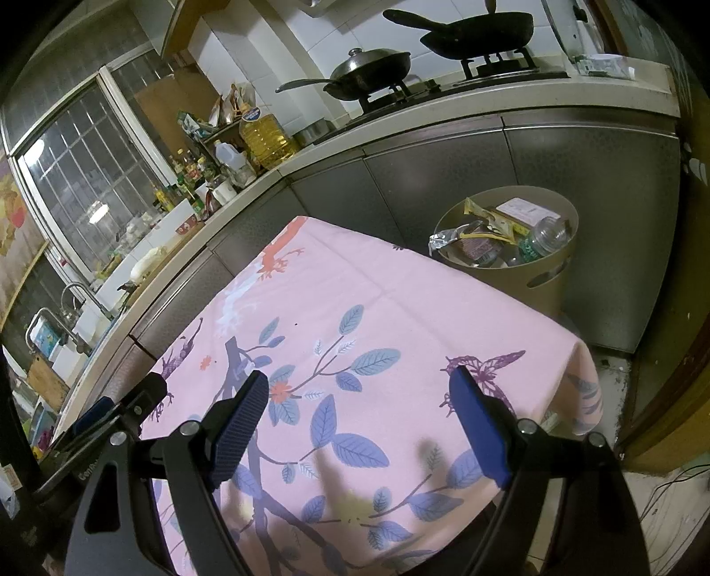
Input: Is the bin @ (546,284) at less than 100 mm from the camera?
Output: No.
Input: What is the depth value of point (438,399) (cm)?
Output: The camera is 19.4 cm from point (438,399).
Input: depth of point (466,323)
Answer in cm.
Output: It's 22.2 cm away.
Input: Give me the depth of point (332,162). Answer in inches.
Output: Somewhere near 28.1 in.
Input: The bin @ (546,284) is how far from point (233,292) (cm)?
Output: Close to 54.9 cm.
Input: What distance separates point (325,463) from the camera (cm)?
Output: Looks like 19.8 cm.
